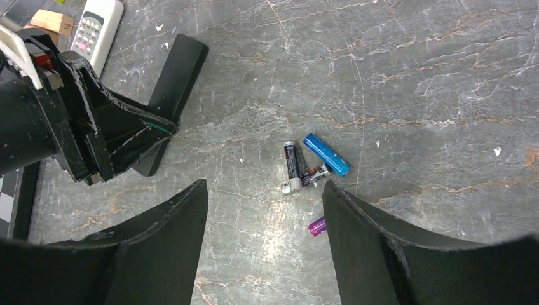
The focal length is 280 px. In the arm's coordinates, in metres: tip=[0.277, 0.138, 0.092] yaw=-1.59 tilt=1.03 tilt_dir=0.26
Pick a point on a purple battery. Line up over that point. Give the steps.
Purple battery: at (317, 225)
Spot straight below the gripper: (303, 181)
Offset right in the picture ~ 0.009 m
Offset up in the picture ~ -0.034 m
Picture right, in the arm's axes = (cos(yaw), sin(yaw)) = (cos(-1.59), sin(-1.59)) = (-0.019, -1.000)
Picture up, in the arm's axes = (-sin(yaw), cos(yaw)) = (1.000, -0.019)
Move = offset right * picture right + offset up * picture up = 0.009 * (-0.019, -1.000) + (-0.034) * (1.000, -0.019) = (-0.034, -0.008) m
New position = tip + move = (0.277, 0.138) + (-0.034, -0.008) = (0.243, 0.130) m
Length of the move = sqrt((-0.034)**2 + (-0.008)**2) = 0.035 m
Lined up before moving (within 0.02 m)? 0.035 >= 0.02, so no
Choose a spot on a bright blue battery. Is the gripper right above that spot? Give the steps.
Bright blue battery: at (326, 154)
Spot straight below the gripper: (303, 181)
Offset right in the picture ~ 0.017 m
Offset up in the picture ~ 0.021 m
Picture right, in the arm's axes = (cos(yaw), sin(yaw)) = (cos(-1.59), sin(-1.59)) = (-0.019, -1.000)
Picture up, in the arm's axes = (-sin(yaw), cos(yaw)) = (1.000, -0.019)
Move = offset right * picture right + offset up * picture up = 0.017 * (-0.019, -1.000) + 0.021 * (1.000, -0.019) = (0.021, -0.017) m
New position = tip + move = (0.277, 0.138) + (0.021, -0.017) = (0.298, 0.121) m
Length of the move = sqrt(0.021**2 + (-0.017)**2) = 0.027 m
Lined up (within 0.02 m)? 0.027 >= 0.02, so no
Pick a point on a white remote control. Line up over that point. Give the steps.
White remote control: at (95, 28)
Spot straight below the gripper: (303, 181)
Offset right in the picture ~ -0.256 m
Offset up in the picture ~ 0.181 m
Picture right, in the arm's axes = (cos(yaw), sin(yaw)) = (cos(-1.59), sin(-1.59)) = (-0.019, -1.000)
Picture up, in the arm's axes = (-sin(yaw), cos(yaw)) = (1.000, -0.019)
Move = offset right * picture right + offset up * picture up = -0.256 * (-0.019, -1.000) + 0.181 * (1.000, -0.019) = (0.186, 0.253) m
New position = tip + move = (0.277, 0.138) + (0.186, 0.253) = (0.463, 0.391) m
Length of the move = sqrt(0.186**2 + 0.253**2) = 0.314 m
Lined up before moving (within 0.02 m)? 0.314 >= 0.02, so no
